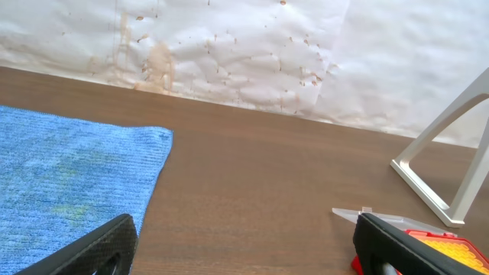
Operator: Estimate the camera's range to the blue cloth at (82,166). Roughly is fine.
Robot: about 337mm
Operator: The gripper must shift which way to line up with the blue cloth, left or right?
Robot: left
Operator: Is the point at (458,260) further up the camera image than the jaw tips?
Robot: no
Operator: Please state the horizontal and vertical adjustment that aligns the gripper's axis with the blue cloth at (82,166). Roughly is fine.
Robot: left by 229mm and down by 111mm
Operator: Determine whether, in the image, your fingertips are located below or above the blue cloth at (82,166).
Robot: below
